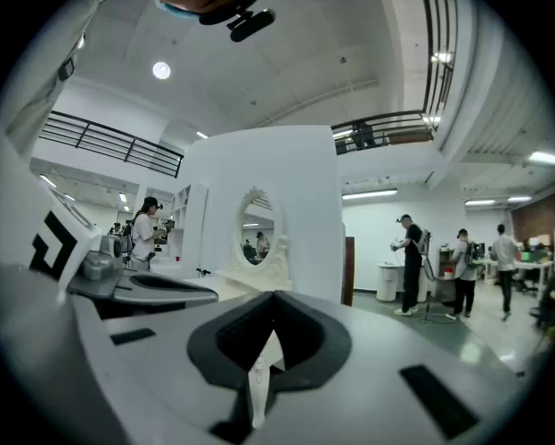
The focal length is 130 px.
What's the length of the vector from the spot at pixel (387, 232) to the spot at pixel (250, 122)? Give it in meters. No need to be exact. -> Approximately 5.30 meters
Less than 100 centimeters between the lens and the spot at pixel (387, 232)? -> No
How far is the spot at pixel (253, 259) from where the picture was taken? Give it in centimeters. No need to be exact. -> Approximately 107 centimeters
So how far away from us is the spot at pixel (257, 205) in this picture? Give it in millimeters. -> Approximately 1125 millimeters
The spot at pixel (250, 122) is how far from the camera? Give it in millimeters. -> Approximately 4166 millimeters
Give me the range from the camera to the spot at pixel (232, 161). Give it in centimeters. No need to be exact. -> Approximately 150 centimeters
